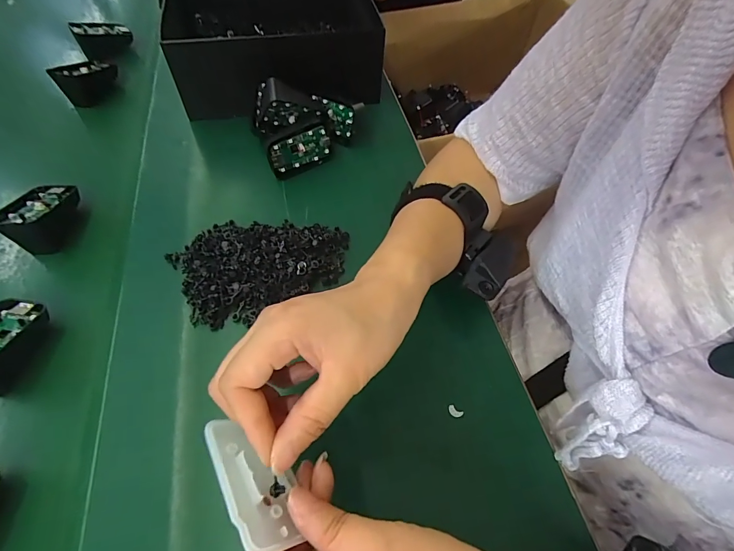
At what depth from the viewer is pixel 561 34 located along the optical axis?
236 mm

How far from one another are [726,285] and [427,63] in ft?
2.754

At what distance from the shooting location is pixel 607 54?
208 millimetres

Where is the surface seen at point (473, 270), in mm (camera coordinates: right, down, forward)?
(80, -4, 284)

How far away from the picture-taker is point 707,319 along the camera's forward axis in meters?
0.175

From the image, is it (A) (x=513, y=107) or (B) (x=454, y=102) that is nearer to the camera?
(A) (x=513, y=107)

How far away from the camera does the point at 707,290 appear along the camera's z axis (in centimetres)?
17.6

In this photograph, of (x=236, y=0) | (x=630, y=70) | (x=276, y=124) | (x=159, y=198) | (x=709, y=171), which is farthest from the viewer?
(x=159, y=198)

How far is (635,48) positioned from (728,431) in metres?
0.187

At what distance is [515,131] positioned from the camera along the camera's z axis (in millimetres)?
278

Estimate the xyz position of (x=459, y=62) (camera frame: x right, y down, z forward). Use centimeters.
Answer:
(21.5, -49.2, 88.1)

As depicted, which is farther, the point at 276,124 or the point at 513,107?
the point at 276,124

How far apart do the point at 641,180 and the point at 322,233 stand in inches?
9.45

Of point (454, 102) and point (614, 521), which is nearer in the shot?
point (614, 521)

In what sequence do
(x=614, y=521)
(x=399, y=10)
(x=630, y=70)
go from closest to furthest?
1. (x=630, y=70)
2. (x=614, y=521)
3. (x=399, y=10)

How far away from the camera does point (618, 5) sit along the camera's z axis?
0.196 m

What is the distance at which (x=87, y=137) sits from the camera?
4.171 feet

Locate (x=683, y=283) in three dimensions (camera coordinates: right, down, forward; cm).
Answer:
(14.8, 0.4, 17.8)

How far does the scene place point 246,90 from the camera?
1.386 feet

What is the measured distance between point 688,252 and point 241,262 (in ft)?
0.960

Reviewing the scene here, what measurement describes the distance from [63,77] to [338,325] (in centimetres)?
47.1

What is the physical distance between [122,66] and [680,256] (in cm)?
63.9

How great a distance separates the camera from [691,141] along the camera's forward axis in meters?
0.172
